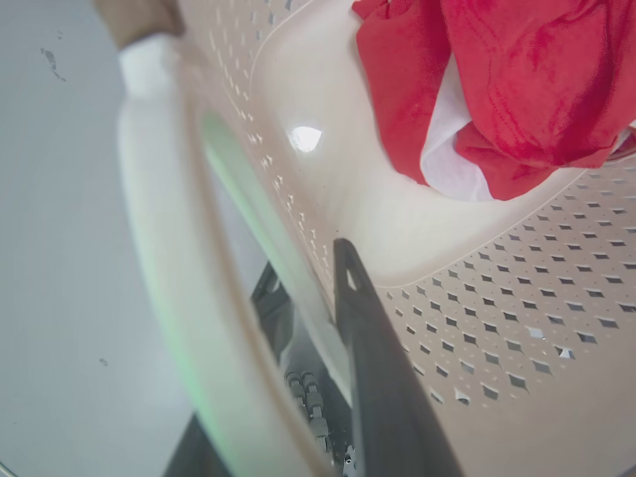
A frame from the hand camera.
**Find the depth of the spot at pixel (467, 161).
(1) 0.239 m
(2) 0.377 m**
(1)

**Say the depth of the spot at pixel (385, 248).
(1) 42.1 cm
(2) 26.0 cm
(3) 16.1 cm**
(2)

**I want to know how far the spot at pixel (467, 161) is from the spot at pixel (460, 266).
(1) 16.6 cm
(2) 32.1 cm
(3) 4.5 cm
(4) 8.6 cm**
(4)

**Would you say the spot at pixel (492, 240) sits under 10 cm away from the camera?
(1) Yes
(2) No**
(2)

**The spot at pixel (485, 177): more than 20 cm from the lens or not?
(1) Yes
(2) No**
(1)

